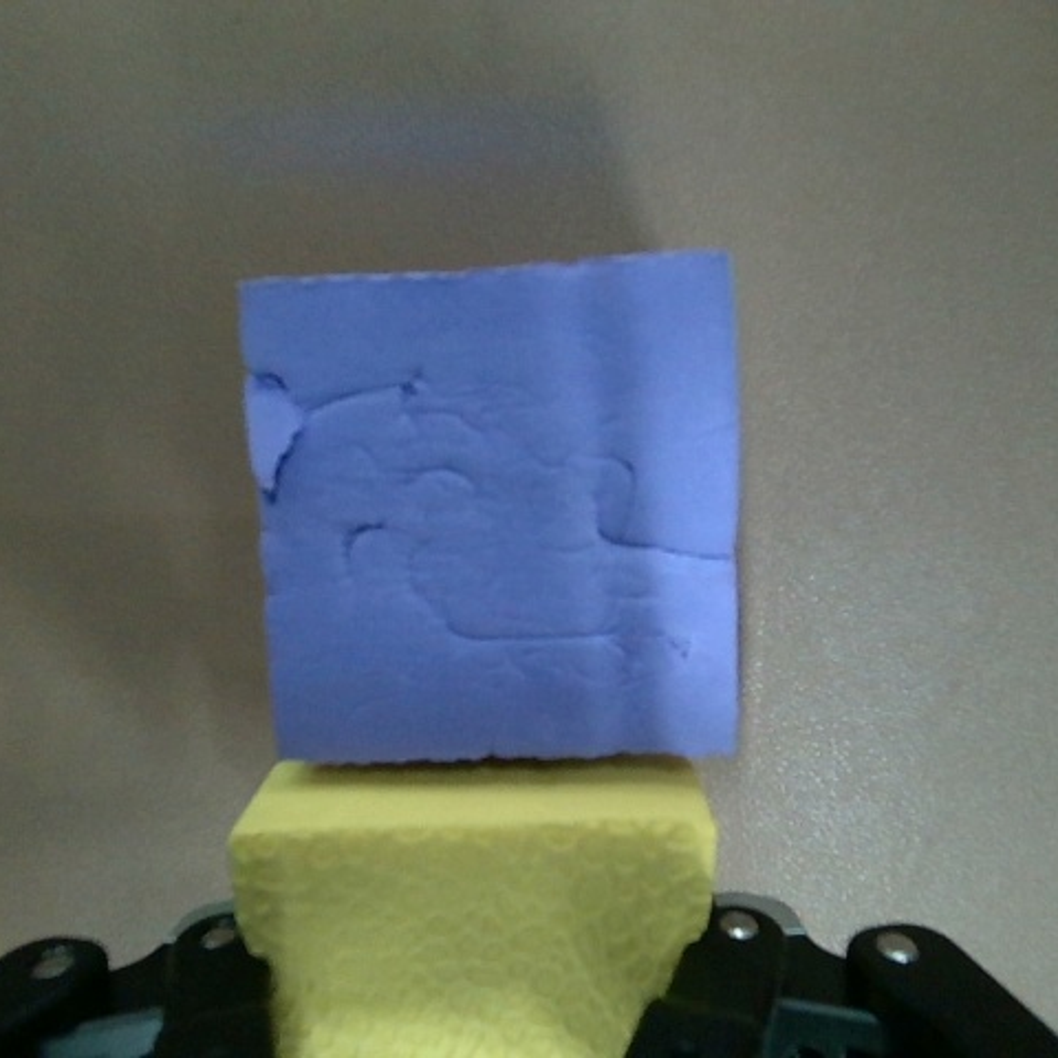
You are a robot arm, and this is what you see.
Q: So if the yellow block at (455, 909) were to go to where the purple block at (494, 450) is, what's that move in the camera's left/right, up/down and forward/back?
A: Right 0.5 centimeters, up 5.5 centimeters, back 0.2 centimeters
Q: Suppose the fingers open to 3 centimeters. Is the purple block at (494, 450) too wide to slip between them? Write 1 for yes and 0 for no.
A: 1
